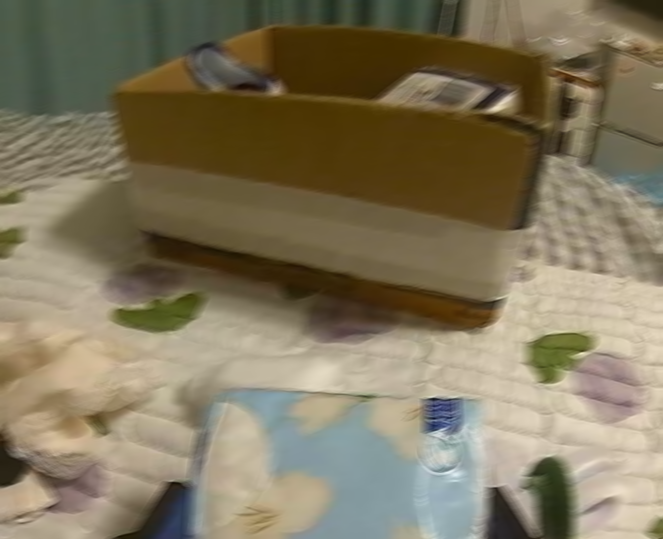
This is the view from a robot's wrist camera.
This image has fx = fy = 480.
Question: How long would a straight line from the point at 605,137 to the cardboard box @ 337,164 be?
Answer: 65.3 in

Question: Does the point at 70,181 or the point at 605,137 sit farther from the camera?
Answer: the point at 605,137

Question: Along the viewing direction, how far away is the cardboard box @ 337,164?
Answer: 8.0 in

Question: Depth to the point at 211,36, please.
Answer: 64.7 in

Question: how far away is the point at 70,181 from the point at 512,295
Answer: 13.0 in

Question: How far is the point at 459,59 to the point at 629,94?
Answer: 58.5 in

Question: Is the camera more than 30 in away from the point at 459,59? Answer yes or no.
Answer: no

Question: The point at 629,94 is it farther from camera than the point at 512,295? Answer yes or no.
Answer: yes

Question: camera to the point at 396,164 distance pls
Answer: 7.6 in

